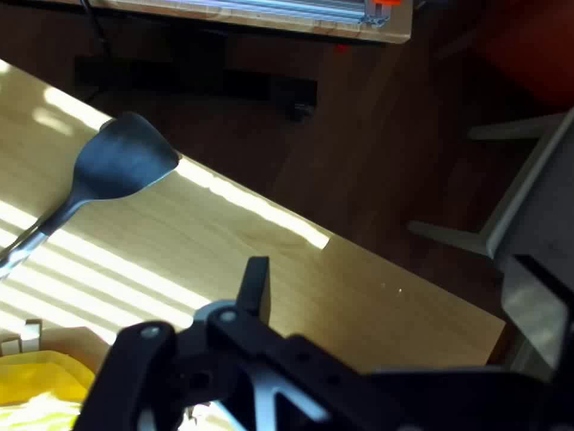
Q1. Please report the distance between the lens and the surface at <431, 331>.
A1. 0.647 meters

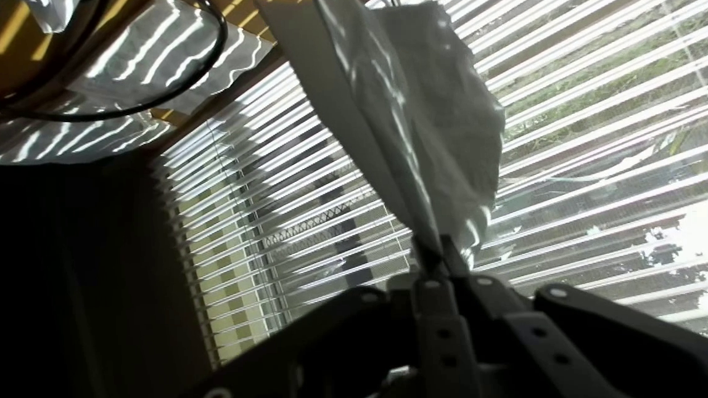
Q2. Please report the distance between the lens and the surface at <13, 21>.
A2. 0.388 meters

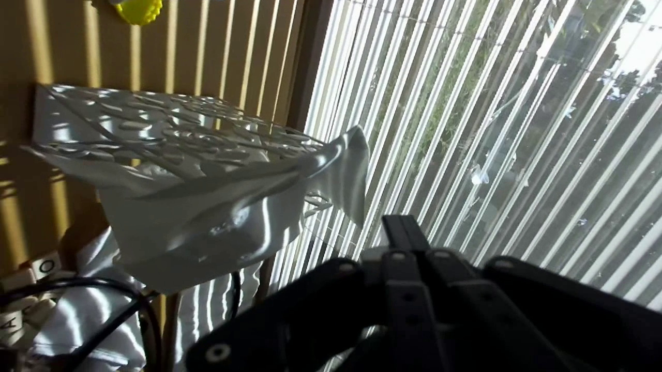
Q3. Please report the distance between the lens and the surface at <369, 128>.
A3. 0.493 meters

